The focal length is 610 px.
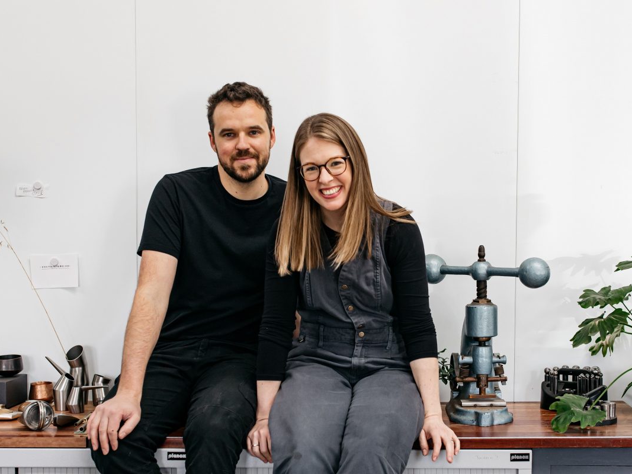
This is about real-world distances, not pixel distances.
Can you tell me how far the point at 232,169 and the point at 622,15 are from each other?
1353mm

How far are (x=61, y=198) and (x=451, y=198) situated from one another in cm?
132

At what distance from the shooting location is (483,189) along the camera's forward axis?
6.64 ft

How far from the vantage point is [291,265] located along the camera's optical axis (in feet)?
5.44

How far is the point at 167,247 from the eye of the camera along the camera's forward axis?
5.90ft

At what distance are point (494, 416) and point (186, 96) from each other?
1391 millimetres

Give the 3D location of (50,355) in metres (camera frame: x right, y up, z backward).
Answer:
(-0.92, -0.41, -2.13)

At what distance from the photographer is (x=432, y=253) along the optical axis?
6.78 feet

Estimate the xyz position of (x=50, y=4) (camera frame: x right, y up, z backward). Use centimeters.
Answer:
(-89, 78, -207)

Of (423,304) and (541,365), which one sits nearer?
(423,304)

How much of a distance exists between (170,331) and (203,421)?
419 mm

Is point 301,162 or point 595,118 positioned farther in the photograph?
point 595,118

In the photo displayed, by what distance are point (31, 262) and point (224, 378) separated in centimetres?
89

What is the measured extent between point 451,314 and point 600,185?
649mm

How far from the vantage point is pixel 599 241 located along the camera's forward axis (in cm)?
202

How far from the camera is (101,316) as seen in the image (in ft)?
6.96

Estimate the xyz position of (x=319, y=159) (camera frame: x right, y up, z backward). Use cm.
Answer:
(1, 20, -155)

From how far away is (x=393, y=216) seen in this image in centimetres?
164

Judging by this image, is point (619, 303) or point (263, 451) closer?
point (263, 451)

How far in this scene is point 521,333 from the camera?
2.05 meters

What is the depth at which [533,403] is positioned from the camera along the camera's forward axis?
2.00m
